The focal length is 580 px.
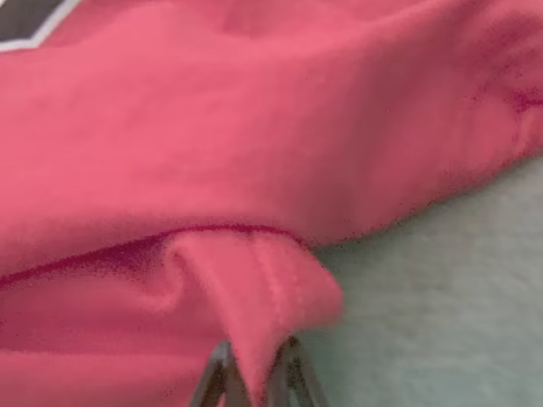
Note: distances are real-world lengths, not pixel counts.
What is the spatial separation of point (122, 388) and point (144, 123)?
57mm

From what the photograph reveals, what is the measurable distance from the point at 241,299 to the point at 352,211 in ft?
0.14

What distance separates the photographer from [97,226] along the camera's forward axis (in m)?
0.11

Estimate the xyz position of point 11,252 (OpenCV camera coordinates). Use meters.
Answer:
(-0.050, 0.009, 0.109)

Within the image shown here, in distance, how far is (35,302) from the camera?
0.12 m

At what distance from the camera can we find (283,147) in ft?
0.40

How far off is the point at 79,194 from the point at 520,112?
4.45 inches

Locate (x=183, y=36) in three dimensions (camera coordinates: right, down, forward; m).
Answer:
(-0.022, -0.040, 0.151)

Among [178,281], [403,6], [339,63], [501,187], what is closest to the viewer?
[178,281]

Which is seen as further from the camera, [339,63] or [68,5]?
[68,5]

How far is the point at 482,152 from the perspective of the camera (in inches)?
5.92

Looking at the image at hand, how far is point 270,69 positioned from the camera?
131mm

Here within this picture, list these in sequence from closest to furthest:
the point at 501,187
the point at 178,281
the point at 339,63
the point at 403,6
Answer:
the point at 178,281 → the point at 339,63 → the point at 501,187 → the point at 403,6

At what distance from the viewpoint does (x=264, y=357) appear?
3.60 inches

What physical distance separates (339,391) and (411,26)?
0.279 ft

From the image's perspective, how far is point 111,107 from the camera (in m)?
0.13

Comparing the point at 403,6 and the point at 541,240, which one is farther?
the point at 403,6

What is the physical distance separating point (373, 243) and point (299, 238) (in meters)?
0.04

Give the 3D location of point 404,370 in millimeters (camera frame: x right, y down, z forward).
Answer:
(28, 35, 119)

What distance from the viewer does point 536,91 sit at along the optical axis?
0.519 ft

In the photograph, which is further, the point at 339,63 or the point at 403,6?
the point at 403,6

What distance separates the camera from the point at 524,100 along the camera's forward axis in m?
0.16
